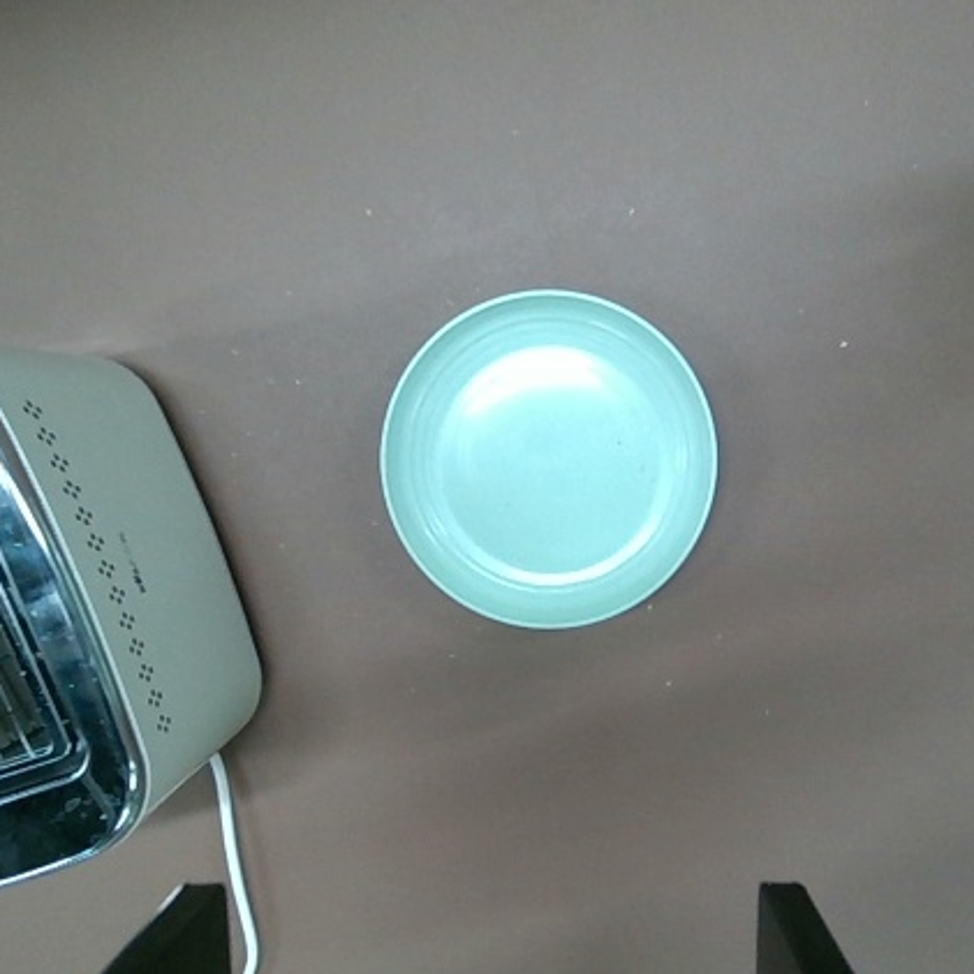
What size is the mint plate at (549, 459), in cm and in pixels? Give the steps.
Real span ≈ 20.1 cm
Edges: (549, 290), (549, 630)
Span in the image = 630 − 290 = 340 px
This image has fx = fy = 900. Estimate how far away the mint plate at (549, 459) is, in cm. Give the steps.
Distance = focal length × real span / span in the image = 900 × 20.1 / 340 = 53.2 cm
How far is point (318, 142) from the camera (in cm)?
52.4
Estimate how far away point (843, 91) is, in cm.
51.3
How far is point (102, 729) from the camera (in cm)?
40.0
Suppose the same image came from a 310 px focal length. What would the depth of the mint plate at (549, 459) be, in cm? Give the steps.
Distance = focal length × real span / span in the image = 310 × 20.1 / 340 = 18.3 cm
